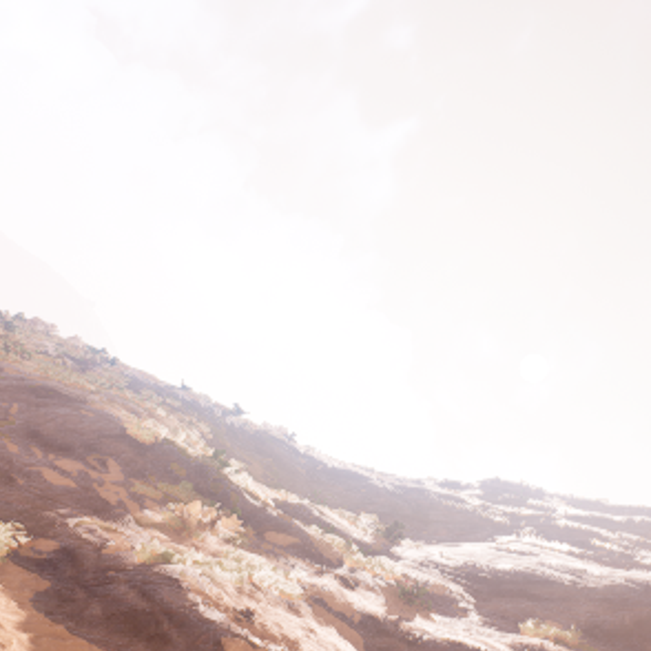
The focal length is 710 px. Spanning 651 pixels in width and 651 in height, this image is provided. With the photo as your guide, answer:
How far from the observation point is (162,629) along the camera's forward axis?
25.6 ft

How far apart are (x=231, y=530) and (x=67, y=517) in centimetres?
307

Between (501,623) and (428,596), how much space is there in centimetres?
154

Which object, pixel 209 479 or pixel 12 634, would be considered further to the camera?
pixel 209 479

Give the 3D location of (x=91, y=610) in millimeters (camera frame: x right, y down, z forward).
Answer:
(-2647, 3305, 8090)

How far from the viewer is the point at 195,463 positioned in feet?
53.9

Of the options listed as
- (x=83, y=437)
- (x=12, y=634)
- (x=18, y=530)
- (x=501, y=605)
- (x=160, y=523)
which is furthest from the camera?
(x=83, y=437)

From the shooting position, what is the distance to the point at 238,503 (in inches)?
610

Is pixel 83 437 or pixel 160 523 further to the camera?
pixel 83 437

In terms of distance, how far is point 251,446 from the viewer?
28.3 m

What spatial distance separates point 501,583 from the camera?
50.4 ft

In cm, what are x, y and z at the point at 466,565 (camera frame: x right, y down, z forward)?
(342, 589, 1658)

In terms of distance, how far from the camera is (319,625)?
10096mm

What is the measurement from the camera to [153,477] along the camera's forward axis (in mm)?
15213

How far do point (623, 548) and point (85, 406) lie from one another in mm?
17427

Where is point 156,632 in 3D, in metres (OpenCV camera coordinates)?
(-1.85, 3.44, 7.77)

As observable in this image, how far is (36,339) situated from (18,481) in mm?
18035

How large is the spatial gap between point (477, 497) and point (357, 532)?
1694 cm

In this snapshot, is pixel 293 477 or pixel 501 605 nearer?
pixel 501 605

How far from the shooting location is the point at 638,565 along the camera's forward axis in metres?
20.5

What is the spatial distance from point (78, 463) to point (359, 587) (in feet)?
19.8

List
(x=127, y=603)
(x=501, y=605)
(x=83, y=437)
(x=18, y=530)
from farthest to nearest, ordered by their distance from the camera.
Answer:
(x=83, y=437) > (x=501, y=605) > (x=18, y=530) > (x=127, y=603)

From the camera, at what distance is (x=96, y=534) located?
10393 mm
